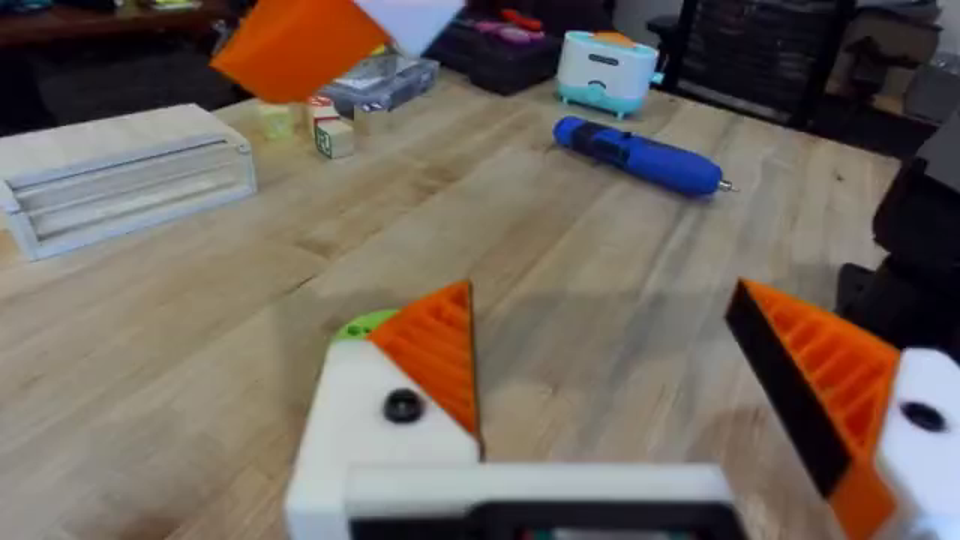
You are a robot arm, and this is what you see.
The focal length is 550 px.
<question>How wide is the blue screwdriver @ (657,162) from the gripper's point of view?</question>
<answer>4.2 cm</answer>
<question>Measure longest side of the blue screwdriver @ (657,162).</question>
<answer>Roughly 22.0 cm.</answer>
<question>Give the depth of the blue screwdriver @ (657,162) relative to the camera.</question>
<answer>The blue screwdriver @ (657,162) sits about 61.7 cm away.</answer>
